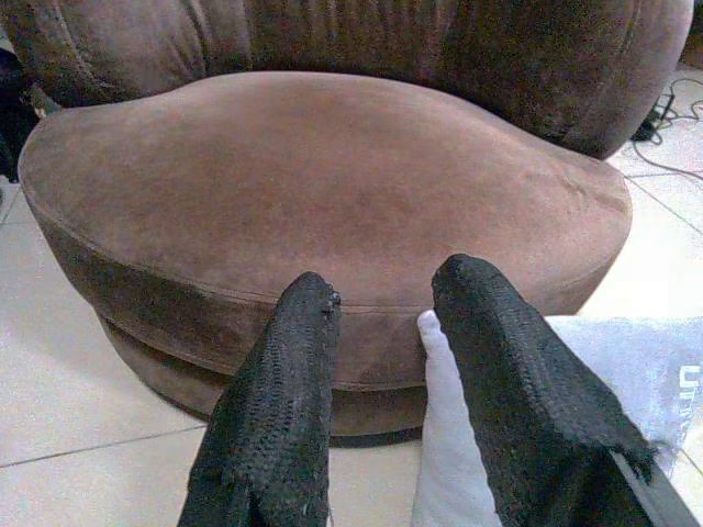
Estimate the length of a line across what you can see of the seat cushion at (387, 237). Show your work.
Physical size ≈ 65.8 cm
Edges: (24, 188), (607, 268)
Size in the image = √((607 − 24)² + (268 − 188)²) = 588 px
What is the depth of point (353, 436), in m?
0.657
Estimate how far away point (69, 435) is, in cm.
64.0
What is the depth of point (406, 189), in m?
0.462
